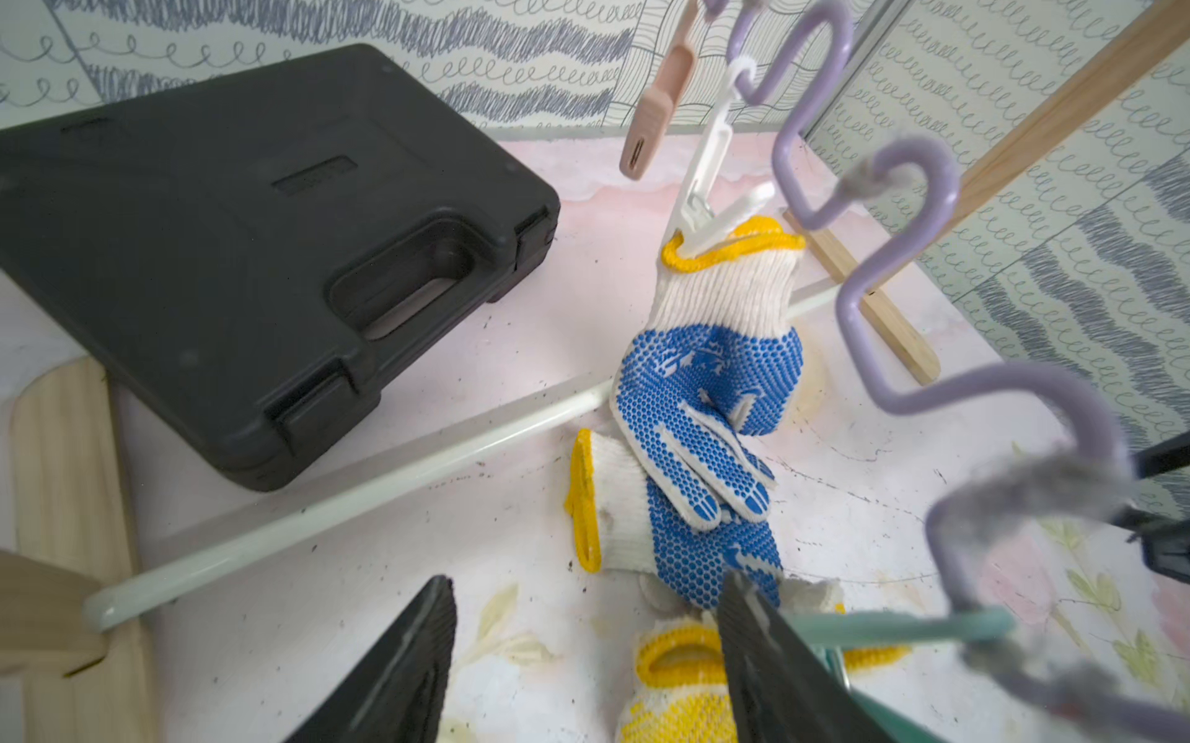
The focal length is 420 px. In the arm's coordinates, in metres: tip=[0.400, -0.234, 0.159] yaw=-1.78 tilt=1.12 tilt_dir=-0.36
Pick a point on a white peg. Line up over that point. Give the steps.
White peg: at (702, 168)
Going straight down, the gripper lands at: (501, 645)
Error right in the image ≈ 0.039 m
Error up in the image ≈ 0.141 m
Image right, in the arm's axes = (cos(yaw), sin(yaw)) = (cos(-1.78), sin(-1.78)) = (-0.208, -0.978)
Image up, in the arm's axes = (-sin(yaw), cos(yaw)) = (0.978, -0.208)
Move = error right × image right + error up × image up = 0.039 × (-0.208, -0.978) + 0.141 × (0.978, -0.208) = (0.130, -0.067) m
Target = tip + move = (0.400, -0.234) + (0.130, -0.067) = (0.530, -0.301) m
Length of the move = √(0.130² + (-0.067)²) = 0.146 m
Already lined up (within 0.02 m)? 0.146 ≥ 0.02, so no
